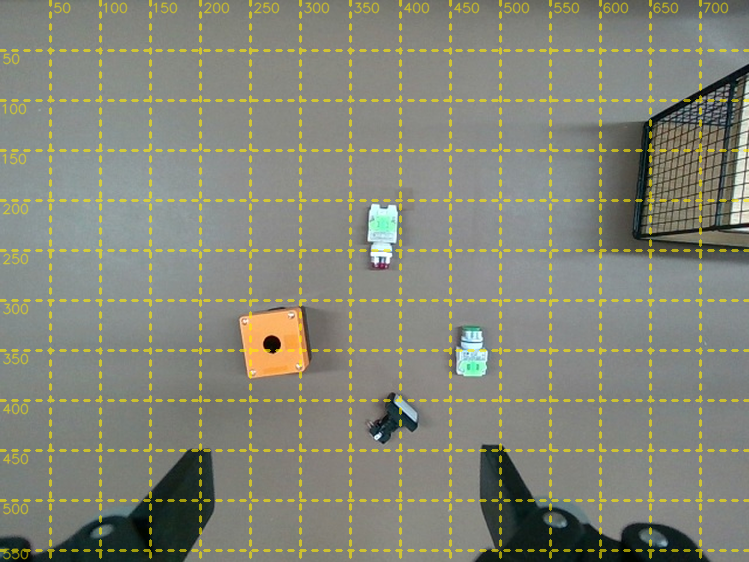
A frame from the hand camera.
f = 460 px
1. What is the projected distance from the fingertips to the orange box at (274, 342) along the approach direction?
About 39.6 centimeters.
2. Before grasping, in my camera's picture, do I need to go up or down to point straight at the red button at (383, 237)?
Up.
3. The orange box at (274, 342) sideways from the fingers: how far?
Left: 11.9 centimeters.
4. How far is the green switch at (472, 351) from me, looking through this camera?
About 58.9 centimeters.
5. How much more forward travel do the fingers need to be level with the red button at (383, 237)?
About 42.8 centimeters.
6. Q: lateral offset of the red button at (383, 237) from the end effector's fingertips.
Right: 1.6 centimeters.
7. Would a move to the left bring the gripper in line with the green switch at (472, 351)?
No.
